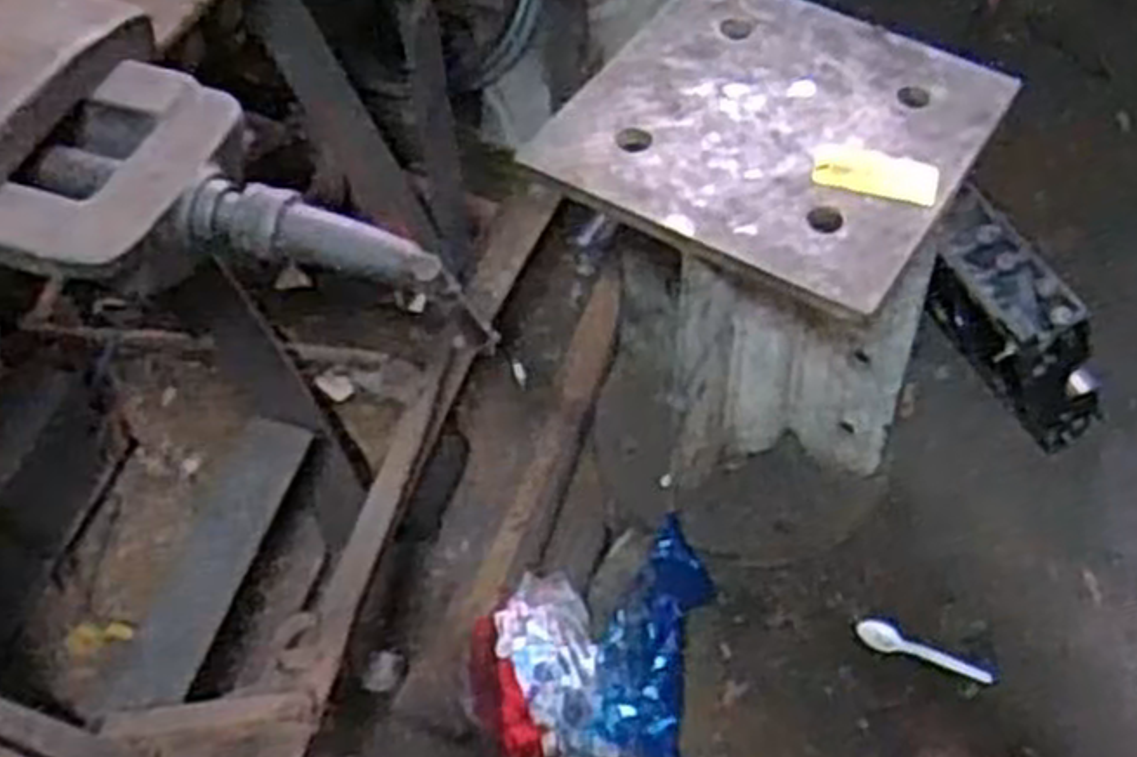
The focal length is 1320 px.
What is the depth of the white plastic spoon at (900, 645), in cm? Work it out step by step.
Edges: (854, 627), (993, 674)
Real size across the view ≈ 15.8 cm
Size in the image = √((993 − 854)² + (674 − 627)²) = 147 px
Distance = focal length × real size ÷ size in the image = 1320 × 15.8 ÷ 147 = 141.9 cm
